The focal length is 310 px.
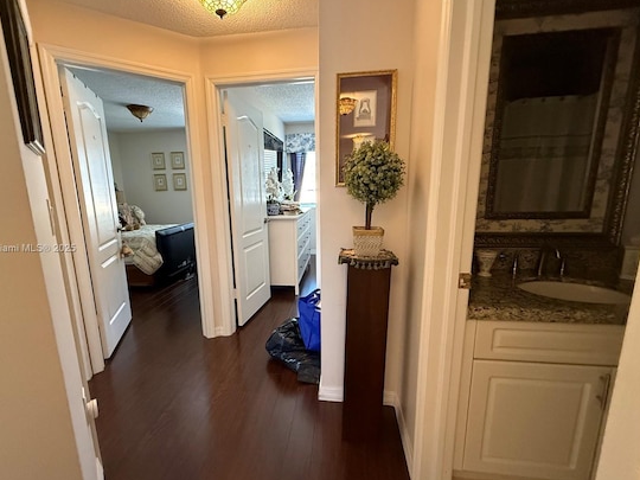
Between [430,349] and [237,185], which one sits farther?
[237,185]

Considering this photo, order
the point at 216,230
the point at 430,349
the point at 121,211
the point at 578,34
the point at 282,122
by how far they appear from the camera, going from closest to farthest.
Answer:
the point at 430,349, the point at 578,34, the point at 216,230, the point at 121,211, the point at 282,122

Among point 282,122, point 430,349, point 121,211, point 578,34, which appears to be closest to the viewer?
point 430,349

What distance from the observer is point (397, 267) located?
170cm

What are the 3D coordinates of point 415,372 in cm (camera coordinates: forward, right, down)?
(139, 42, 59)

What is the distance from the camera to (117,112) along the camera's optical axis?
4138 mm

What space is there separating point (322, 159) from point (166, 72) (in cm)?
139

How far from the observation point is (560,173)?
154 centimetres

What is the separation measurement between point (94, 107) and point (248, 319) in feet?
7.00

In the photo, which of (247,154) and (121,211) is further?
(121,211)

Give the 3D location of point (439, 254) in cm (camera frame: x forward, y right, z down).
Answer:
(114, 42, 5)

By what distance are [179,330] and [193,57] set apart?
2214 mm

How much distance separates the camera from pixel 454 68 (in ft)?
3.32

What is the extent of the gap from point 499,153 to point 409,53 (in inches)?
25.0

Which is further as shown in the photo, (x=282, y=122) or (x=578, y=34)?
(x=282, y=122)

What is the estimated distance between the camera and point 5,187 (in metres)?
0.58

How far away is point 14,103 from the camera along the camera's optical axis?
2.06 ft

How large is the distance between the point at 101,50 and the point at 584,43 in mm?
2547

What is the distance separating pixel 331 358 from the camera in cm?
183

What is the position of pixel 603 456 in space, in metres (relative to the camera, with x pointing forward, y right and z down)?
(0.47, 0.41, 0.31)

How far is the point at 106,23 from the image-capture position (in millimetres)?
1889

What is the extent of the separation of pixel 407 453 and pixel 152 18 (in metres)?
2.85

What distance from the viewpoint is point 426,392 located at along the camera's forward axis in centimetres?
124
